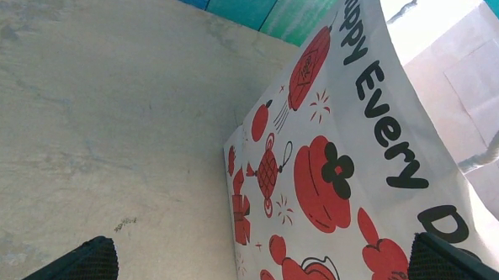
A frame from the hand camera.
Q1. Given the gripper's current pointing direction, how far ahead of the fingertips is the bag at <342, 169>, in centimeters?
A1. 7.9

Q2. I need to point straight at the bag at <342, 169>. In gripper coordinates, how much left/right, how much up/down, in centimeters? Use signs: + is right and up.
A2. +4.2, -2.1

